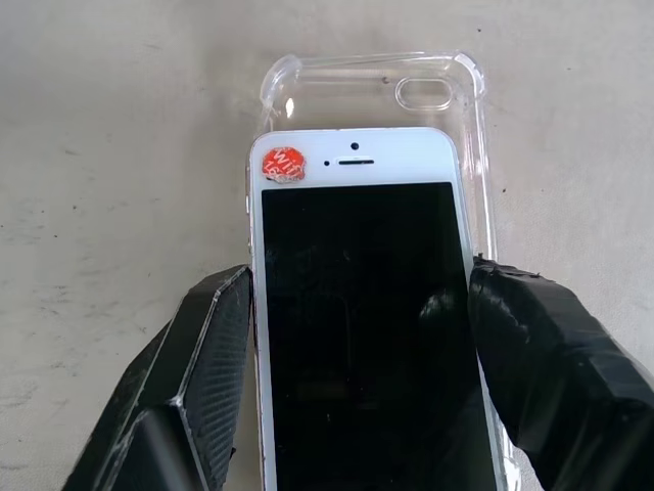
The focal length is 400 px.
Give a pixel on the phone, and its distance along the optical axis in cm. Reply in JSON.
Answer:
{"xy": [358, 307], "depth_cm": 9.6}

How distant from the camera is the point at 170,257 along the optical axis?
0.110 meters

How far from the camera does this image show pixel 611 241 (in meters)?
0.119

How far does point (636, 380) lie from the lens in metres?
0.056

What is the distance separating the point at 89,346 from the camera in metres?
0.103

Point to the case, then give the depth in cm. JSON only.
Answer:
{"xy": [429, 88], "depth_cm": 12.5}

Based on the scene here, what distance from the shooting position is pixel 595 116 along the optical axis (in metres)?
0.127

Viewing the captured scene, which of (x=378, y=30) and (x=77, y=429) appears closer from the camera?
(x=77, y=429)

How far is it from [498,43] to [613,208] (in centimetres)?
6.3

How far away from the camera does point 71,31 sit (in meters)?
0.117

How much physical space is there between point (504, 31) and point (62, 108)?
13.8cm

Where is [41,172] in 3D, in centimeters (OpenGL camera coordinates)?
(-7.7, 2.0, -11.0)

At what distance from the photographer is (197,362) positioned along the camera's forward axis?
63 millimetres

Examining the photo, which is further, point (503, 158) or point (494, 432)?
point (503, 158)

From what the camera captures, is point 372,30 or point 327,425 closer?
point 327,425

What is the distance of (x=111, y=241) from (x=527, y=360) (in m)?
0.103

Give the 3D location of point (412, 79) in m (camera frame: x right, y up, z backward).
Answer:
(0.028, 0.051, -0.124)

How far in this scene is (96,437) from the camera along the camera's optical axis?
0.056m
